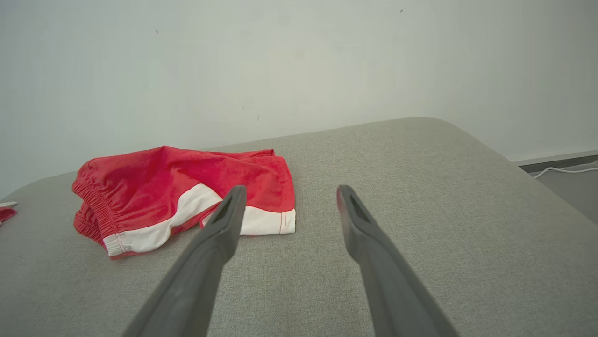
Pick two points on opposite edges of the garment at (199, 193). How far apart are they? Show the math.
Actual size ~ 26.5 cm
Edge pixels: (77, 212), (292, 179)
Size in pixels = sqrt((292 - 77)**2 + (212 - 179)**2) = 218 px
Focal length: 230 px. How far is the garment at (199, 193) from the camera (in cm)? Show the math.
Distance from the camera = focal length * actual size / size in pixels = 230 * 26.5 / 218 = 28.0 cm
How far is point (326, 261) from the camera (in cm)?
23.2
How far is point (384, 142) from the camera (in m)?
0.403
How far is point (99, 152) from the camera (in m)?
0.664
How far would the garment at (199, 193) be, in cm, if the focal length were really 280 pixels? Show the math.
Distance from the camera = focal length * actual size / size in pixels = 280 * 26.5 / 218 = 34.0 cm
